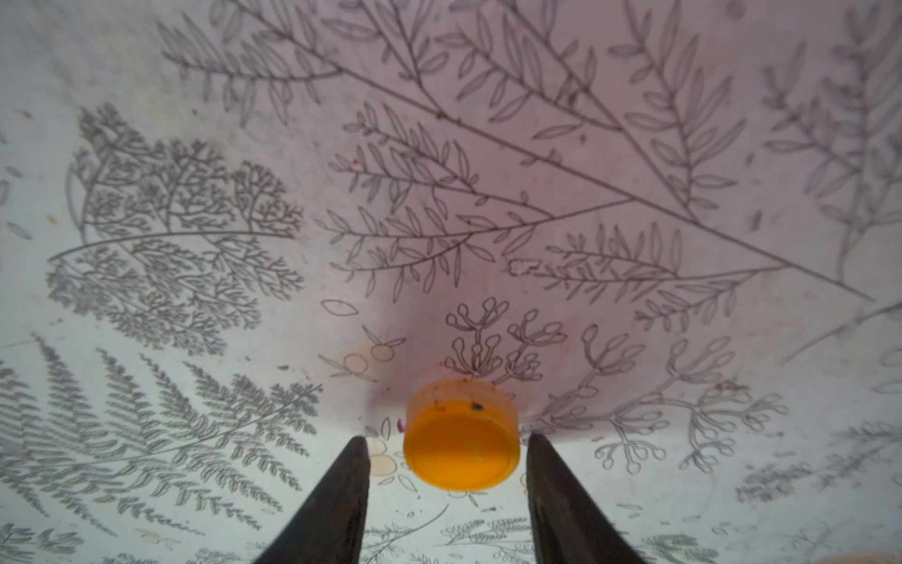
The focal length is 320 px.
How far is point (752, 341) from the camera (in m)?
0.083
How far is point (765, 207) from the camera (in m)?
0.068
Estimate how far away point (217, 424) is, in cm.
9.6
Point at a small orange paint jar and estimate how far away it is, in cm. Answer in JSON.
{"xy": [462, 437], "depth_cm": 7.7}
